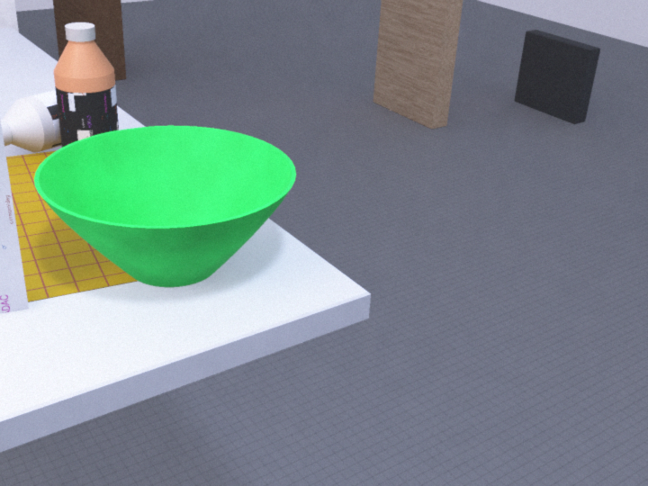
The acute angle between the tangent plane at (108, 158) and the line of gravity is 33°.
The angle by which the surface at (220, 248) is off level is 53°.
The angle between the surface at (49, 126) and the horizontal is 80°.
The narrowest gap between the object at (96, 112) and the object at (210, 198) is 118 mm.
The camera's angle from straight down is 62°.
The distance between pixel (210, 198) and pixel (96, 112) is 195 mm.
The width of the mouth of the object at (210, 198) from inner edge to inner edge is 209 mm.
